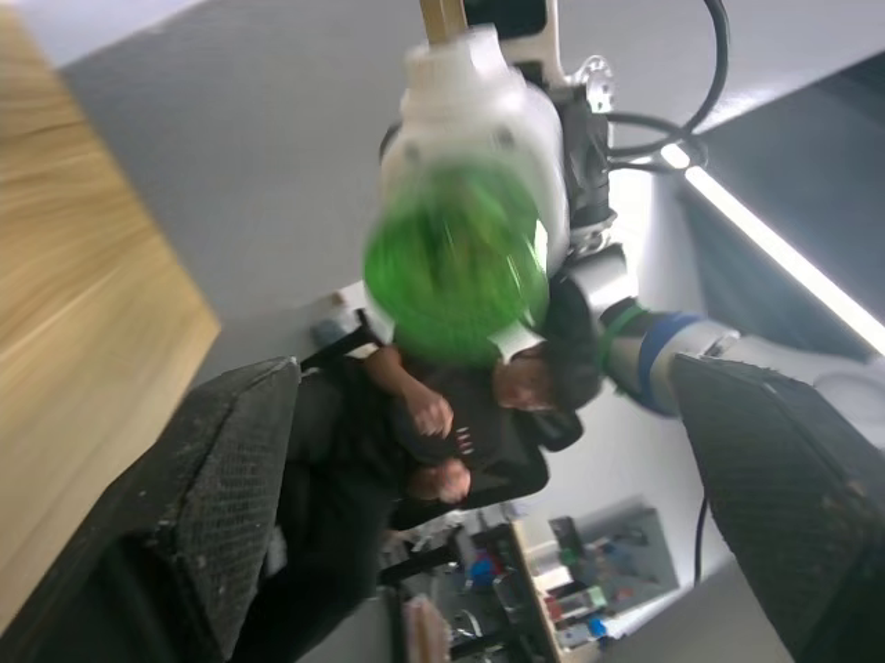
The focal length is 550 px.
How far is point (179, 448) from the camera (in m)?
0.066
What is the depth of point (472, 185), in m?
0.135
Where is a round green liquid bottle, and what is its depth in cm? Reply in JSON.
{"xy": [457, 254], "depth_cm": 13.4}
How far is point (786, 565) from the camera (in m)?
0.071
